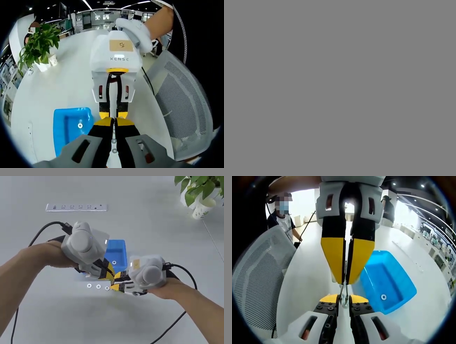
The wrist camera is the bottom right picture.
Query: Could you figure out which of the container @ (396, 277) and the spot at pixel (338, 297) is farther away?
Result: The container @ (396, 277).
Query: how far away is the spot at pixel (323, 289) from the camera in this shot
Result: 0.165 m.
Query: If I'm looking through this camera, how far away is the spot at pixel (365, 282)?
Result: 0.159 m.
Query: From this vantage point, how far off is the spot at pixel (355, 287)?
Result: 0.176 m.
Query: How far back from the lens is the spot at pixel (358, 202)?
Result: 0.060 m.
